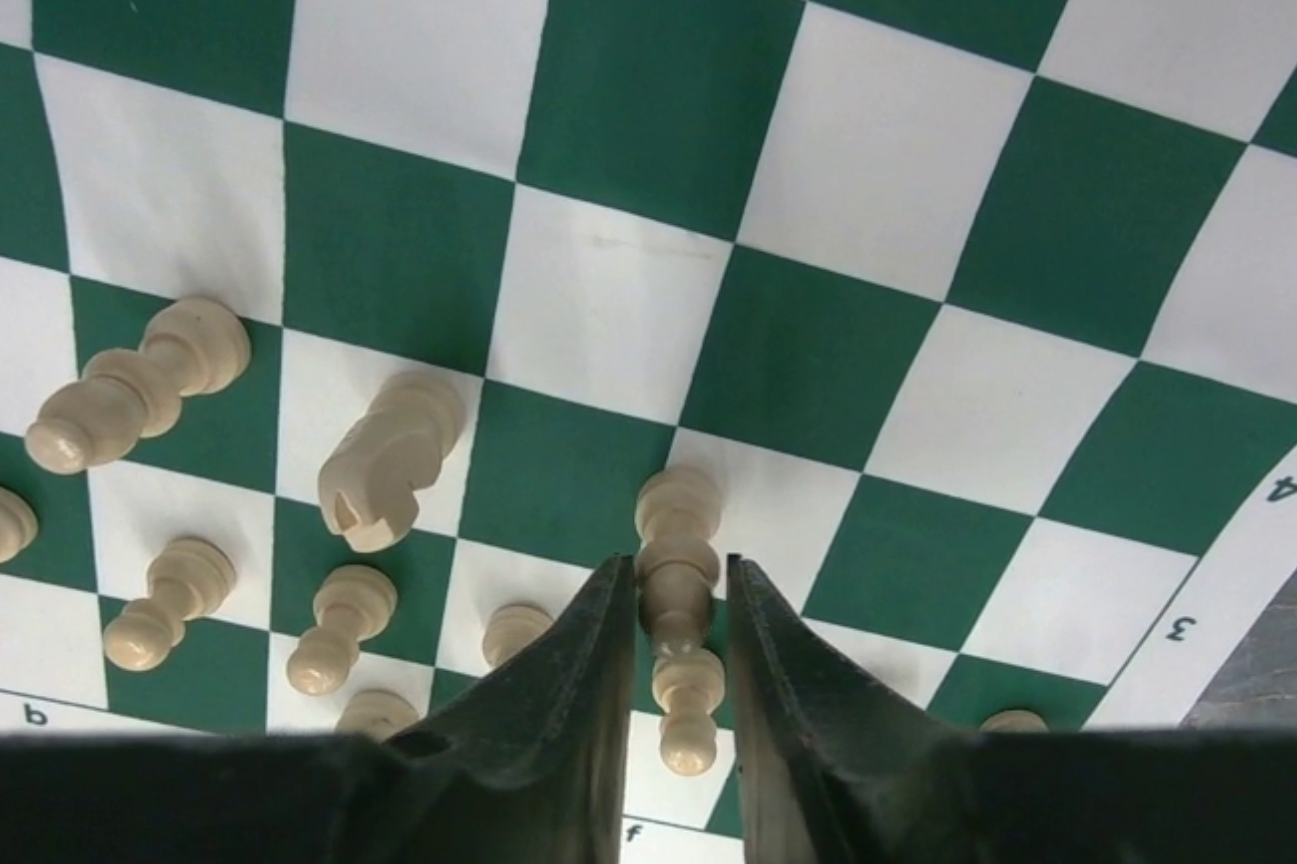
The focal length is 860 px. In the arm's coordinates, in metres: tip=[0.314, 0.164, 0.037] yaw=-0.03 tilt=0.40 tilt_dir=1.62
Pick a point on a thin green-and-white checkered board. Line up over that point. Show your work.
Thin green-and-white checkered board: pixel (1038, 274)
Spot straight below the gripper: (678, 578)
Offset right in the picture ≈ 0.061 m
Offset up in the picture ≈ 0.048 m
Picture right, in the arm's axes = (cos(yaw), sin(yaw)) = (cos(-0.03), sin(-0.03)) = (1.000, -0.030)
Picture up, in the arm's axes = (-sin(yaw), cos(yaw)) = (0.030, 1.000)
Move = offset right × picture right + offset up × picture up = 0.061 × (1.000, -0.030) + 0.048 × (0.030, 1.000) = (0.062, 0.046) m
Target = tip + move = (0.314, 0.164) + (0.062, 0.046) = (0.376, 0.210) m
Distance to move = √(0.062² + 0.046²) = 0.077 m
Already lined up (within 0.02 m)? 0.077 ≥ 0.02, so no
